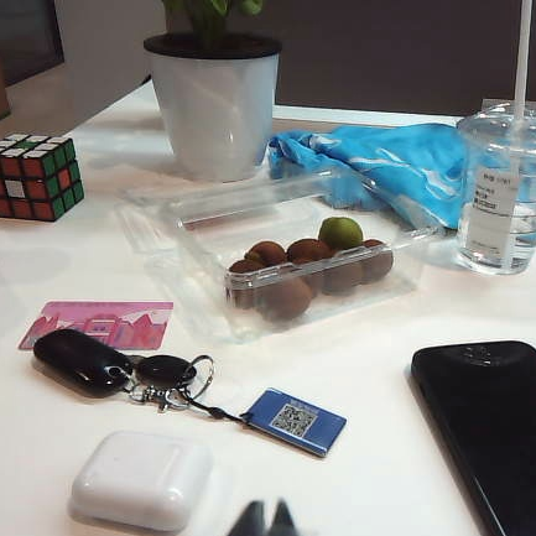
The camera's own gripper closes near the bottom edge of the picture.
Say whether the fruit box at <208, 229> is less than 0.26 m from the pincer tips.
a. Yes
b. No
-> b.
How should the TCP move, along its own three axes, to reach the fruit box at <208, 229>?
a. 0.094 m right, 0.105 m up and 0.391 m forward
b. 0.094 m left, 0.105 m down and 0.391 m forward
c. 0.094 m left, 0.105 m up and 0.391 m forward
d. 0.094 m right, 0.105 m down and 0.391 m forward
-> b.
